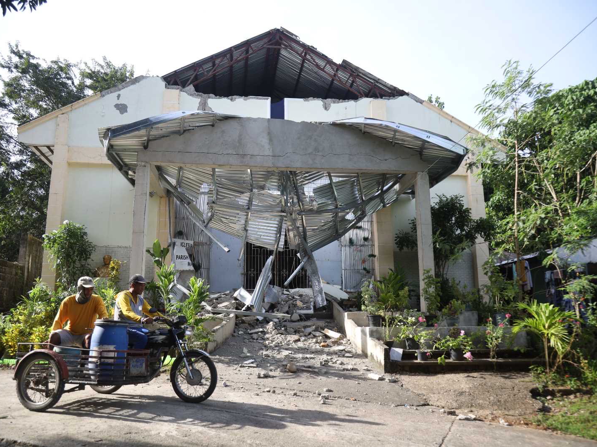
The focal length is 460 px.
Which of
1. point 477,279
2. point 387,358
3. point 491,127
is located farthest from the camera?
point 477,279

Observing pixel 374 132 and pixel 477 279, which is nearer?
pixel 374 132

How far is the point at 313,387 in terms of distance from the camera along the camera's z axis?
21.4 feet

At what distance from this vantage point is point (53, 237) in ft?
37.9

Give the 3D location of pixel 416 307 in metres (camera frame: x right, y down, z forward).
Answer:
(3.37, 2.39, 13.10)

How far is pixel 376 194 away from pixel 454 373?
591cm

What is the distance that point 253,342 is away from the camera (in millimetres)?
9843

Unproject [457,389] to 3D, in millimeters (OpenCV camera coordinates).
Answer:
(2164, 2269, 6283)

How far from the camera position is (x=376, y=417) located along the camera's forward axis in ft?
16.7

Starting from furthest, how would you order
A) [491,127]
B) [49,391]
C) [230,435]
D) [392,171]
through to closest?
[392,171] > [491,127] > [49,391] > [230,435]

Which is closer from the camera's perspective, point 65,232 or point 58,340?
point 58,340

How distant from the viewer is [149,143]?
989 centimetres

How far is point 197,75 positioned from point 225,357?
9811mm

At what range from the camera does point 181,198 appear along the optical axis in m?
11.4

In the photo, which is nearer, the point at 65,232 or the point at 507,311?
the point at 507,311

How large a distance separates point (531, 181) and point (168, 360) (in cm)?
756

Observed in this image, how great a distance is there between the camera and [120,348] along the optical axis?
4915 mm

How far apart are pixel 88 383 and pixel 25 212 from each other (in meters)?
16.0

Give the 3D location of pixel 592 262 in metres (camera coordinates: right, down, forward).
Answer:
(6.59, 0.86, 10.36)

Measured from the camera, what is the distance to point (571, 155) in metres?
7.74

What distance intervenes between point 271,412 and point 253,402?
1.65 feet

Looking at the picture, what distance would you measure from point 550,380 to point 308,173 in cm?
692

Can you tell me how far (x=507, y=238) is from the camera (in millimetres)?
8832
